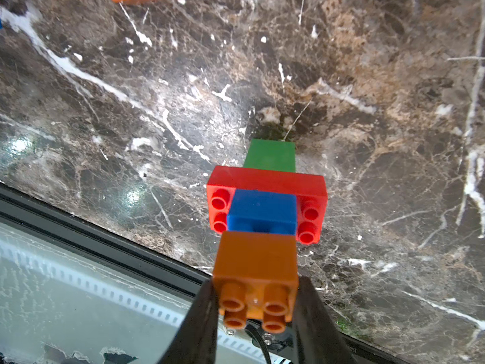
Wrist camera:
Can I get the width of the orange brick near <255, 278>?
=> ~0.031 metres
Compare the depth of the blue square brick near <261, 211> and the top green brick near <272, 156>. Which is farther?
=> The top green brick
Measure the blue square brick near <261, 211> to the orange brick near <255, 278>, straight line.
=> ~0.029 metres
